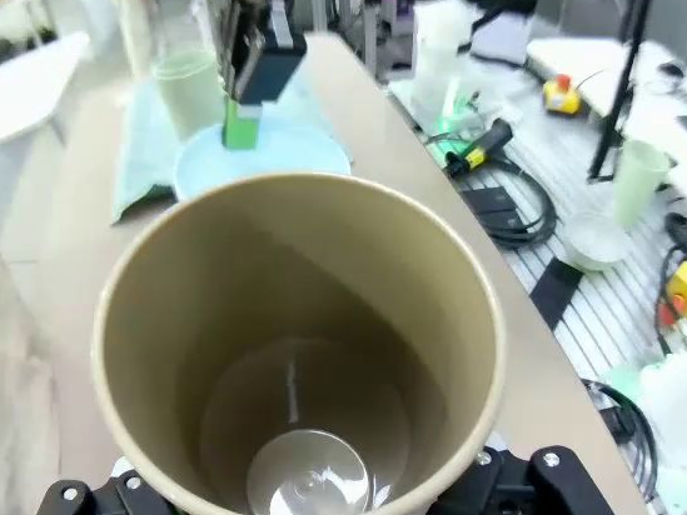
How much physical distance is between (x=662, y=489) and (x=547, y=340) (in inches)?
11.03

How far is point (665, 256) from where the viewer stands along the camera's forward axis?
681 millimetres

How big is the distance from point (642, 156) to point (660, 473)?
1.672ft

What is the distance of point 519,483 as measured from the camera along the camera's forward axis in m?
0.09

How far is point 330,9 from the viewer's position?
2196 millimetres

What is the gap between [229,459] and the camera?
15.3cm

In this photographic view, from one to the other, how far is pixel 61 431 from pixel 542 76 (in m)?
1.25

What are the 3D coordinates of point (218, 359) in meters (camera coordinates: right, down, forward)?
(-0.042, 0.034, 0.145)

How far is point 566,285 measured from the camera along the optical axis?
2.112 ft

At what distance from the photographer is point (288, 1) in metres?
0.23

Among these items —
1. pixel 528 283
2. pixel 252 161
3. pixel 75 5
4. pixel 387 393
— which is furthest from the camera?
pixel 75 5

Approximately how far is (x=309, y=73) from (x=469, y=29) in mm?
340

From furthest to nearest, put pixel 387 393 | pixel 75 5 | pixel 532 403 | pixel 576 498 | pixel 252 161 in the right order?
pixel 75 5 → pixel 532 403 → pixel 252 161 → pixel 387 393 → pixel 576 498

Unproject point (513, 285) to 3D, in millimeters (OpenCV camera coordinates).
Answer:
(194, 32, 492)

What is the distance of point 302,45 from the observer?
0.23 m

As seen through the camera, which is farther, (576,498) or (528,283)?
(528,283)

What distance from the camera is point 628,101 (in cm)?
57.8

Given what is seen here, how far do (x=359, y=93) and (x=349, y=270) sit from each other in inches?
27.62

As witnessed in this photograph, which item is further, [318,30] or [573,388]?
[318,30]

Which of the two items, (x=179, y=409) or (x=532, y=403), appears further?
(x=532, y=403)

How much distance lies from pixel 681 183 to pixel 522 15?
1.77 m

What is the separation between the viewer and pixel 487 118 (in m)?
0.91

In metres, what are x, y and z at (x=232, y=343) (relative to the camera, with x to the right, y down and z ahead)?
(-0.038, 0.029, 0.148)
